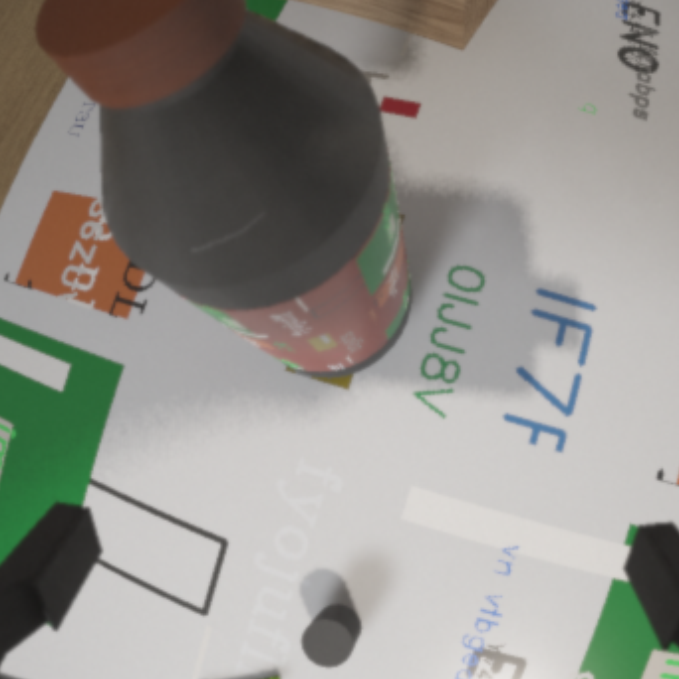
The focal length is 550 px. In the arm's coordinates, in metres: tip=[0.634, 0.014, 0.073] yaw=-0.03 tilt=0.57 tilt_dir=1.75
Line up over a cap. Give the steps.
Cap: pixel (332, 636)
Going straight down, the gripper lands at: (399, 509)
Gap right in the picture ≈ -0.020 m
Gap up in the picture ≈ -0.044 m
Picture right, in the arm's axes = (cos(yaw), sin(yaw)) = (cos(-0.03), sin(-0.03)) = (1.000, -0.030)
Picture up, in the arm's axes = (-sin(yaw), cos(yaw)) = (0.030, 1.000)
Move = gap right × picture right + gap up × picture up = -0.020 × (1.000, -0.030) + (-0.044) × (0.030, 1.000) = (-0.021, -0.043) m
Goal = tip + move = (0.634, 0.014) + (-0.021, -0.043) = (0.613, -0.029) m
Distance to move = √((-0.021)² + (-0.043)²) = 0.048 m
Lined up before moving (within 0.02 m)? 0.048 ≥ 0.02, so no
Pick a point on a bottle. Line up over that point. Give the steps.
Bottle: pixel (233, 149)
Going straight down, the gripper lands at: (399, 509)
Gap right in the picture ≈ -0.019 m
Gap up in the picture ≈ 0.064 m
Picture right, in the arm's axes = (cos(yaw), sin(yaw)) = (cos(-0.03), sin(-0.03)) = (1.000, -0.030)
Picture up, in the arm's axes = (-sin(yaw), cos(yaw)) = (0.030, 1.000)
Move = gap right × picture right + gap up × picture up = -0.019 × (1.000, -0.030) + 0.064 × (0.030, 1.000) = (-0.017, 0.065) m
Goal = tip + move = (0.634, 0.014) + (-0.017, 0.065) = (0.617, 0.079) m
Distance to move = √((-0.017)² + 0.065²) = 0.067 m
Lined up before moving (within 0.02 m)? 0.067 ≥ 0.02, so no
